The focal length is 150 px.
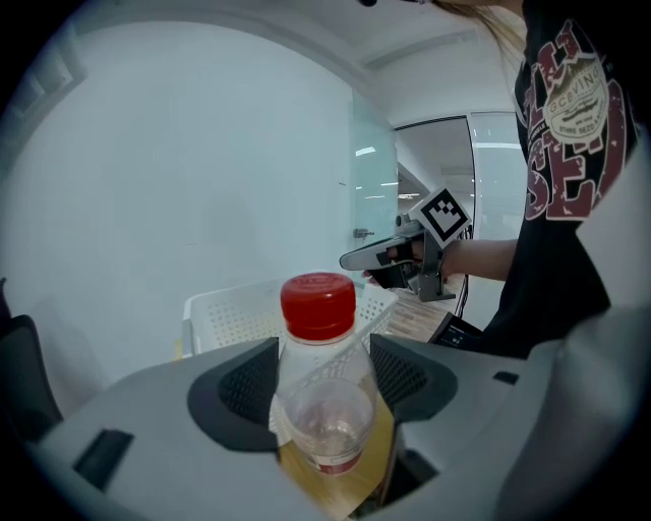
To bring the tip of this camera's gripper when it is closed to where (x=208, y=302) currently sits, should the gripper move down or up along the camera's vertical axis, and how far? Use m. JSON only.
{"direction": "down", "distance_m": 0.028}

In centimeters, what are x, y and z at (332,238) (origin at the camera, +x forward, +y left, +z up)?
(118.1, -6.3, 18.0)

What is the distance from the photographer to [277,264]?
0.91 meters

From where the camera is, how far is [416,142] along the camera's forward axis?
88.66 inches

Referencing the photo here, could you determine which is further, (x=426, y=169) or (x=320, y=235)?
(x=426, y=169)

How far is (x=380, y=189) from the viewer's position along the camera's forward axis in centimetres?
146.1

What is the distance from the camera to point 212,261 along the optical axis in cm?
65.9

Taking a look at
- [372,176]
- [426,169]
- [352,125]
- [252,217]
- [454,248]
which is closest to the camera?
[454,248]

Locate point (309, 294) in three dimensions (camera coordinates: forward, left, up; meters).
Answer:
(0.067, 0.006, -0.015)

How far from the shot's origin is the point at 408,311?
5.906ft

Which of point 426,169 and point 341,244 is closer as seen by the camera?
point 341,244

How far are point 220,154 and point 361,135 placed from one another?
1212 mm

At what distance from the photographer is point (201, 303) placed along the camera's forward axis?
248mm

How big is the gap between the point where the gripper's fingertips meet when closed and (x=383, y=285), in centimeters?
18.3

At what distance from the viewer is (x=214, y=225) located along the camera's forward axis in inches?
25.05

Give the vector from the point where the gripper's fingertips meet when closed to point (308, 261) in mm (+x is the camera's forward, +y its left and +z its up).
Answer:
(962, 116, 58)

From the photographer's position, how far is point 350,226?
1.29m

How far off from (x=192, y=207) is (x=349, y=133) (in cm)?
127.1

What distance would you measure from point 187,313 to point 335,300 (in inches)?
10.24

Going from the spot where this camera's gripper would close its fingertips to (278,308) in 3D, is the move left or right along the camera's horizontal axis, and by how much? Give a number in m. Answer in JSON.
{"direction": "left", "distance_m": 0.126}

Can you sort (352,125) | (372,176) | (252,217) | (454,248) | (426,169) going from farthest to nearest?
(426,169) > (372,176) > (352,125) > (252,217) > (454,248)

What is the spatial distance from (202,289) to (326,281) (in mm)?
838

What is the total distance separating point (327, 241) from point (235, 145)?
0.85 metres

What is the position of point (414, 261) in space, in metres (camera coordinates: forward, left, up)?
(0.208, -0.134, 0.001)

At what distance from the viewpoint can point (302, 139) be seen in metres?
0.83

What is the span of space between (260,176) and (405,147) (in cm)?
269.7

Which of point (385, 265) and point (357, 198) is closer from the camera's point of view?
point (385, 265)
